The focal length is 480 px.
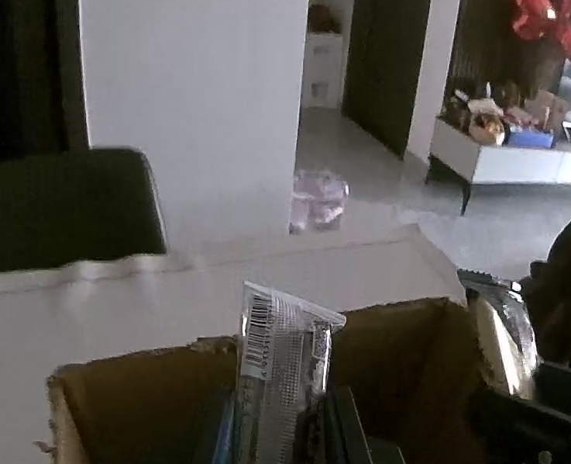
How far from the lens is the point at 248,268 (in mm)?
540

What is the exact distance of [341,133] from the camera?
3.155m

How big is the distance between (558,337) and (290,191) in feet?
3.302

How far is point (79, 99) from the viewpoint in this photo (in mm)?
1110

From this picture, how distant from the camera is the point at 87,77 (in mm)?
1091

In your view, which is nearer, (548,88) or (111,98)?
(111,98)

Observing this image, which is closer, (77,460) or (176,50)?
(77,460)

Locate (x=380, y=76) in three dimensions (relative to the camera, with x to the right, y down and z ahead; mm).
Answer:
(616, -1028, 2979)

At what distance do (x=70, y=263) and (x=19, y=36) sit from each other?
0.909 m

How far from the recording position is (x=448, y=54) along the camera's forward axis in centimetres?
226.3

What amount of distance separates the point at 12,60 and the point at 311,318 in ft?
4.435

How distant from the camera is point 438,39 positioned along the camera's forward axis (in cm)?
231.7

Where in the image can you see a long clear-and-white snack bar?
[276,451]

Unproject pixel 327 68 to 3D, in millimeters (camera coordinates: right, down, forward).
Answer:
(305, -1197, 3342)

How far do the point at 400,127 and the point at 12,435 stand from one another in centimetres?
278.9

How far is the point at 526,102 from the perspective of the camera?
91.51 inches

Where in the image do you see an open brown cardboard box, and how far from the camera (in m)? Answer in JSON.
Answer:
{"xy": [129, 397], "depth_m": 0.219}

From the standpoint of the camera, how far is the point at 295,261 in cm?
56.0

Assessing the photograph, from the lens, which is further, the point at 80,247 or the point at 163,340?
the point at 80,247
